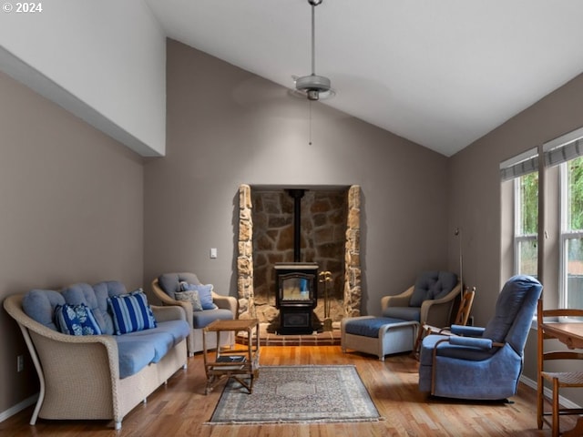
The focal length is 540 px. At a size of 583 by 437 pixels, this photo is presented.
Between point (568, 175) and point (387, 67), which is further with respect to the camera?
point (387, 67)

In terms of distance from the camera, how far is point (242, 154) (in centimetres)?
721

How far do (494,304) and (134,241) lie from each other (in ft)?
14.1

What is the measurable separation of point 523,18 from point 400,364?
357cm

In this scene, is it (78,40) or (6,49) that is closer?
(6,49)

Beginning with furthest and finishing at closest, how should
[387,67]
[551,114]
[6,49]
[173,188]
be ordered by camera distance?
[173,188] > [387,67] > [551,114] > [6,49]

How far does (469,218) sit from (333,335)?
2202mm

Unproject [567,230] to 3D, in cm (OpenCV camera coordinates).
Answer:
(221, 10, 432)

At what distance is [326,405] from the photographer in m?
4.18

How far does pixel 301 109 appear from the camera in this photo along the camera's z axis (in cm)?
729

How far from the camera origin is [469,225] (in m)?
6.45

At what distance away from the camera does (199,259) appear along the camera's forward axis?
283 inches

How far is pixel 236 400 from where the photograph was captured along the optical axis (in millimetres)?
4344

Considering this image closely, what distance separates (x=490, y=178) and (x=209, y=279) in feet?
12.2

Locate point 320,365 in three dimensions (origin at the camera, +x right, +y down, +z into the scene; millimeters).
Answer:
(297, 1521, 5586)

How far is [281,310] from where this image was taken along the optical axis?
6965 mm

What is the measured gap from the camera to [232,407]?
415cm

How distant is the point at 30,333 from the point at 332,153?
4.58 m

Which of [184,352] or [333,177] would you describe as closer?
[184,352]

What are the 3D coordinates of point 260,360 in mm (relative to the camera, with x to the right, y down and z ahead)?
(-332, 1541, 5879)

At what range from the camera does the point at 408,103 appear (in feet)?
19.7

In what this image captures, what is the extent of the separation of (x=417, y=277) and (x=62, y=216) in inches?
177

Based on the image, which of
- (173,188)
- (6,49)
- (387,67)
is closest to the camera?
(6,49)
